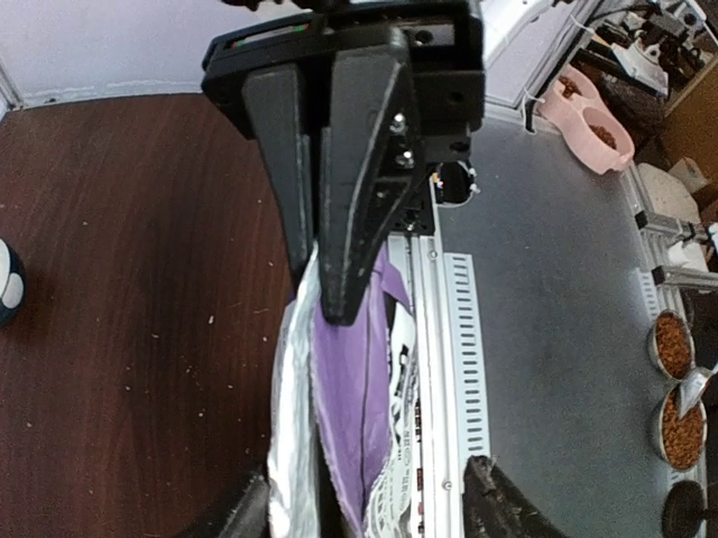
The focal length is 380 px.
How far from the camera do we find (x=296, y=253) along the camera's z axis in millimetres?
104

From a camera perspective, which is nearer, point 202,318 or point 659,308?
point 202,318

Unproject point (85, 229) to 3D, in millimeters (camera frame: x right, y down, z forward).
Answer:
(-371, -67, 397)

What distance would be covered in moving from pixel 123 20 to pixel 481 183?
62.7 centimetres

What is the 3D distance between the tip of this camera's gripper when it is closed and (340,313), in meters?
0.046

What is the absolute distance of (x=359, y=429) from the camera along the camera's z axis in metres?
0.113

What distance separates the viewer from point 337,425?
0.323 ft

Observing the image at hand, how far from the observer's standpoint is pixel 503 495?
70 millimetres

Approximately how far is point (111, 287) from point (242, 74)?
15.26 inches

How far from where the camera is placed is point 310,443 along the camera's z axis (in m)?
0.092

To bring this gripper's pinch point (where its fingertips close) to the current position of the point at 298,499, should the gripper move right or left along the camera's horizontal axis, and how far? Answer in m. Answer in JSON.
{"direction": "left", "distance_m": 0.019}

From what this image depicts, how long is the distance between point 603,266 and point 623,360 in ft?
0.499

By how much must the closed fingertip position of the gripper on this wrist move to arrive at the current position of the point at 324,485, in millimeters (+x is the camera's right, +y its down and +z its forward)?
(-13, 4, 1)

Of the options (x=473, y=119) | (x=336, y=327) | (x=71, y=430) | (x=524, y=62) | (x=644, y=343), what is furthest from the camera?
(x=524, y=62)

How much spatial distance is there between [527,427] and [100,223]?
597mm

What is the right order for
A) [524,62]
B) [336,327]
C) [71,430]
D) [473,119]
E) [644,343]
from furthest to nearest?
[524,62] > [644,343] > [71,430] > [473,119] > [336,327]

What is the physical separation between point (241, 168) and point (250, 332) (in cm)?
22.3

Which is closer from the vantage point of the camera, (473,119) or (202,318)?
(473,119)

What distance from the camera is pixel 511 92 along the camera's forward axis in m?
0.592

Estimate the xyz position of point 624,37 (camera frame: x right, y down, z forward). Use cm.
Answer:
(78.7, -74.9, 81.4)

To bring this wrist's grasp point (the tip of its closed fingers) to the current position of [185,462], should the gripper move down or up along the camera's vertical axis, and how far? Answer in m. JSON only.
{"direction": "down", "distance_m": 0.135}

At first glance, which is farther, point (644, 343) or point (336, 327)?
point (644, 343)

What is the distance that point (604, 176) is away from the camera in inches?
23.88

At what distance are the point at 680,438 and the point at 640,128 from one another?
113.6 cm

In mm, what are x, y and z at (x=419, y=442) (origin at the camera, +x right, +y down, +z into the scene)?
(55, 177, 385)

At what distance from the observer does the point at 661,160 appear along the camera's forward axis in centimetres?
200.7

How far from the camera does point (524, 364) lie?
1.426ft
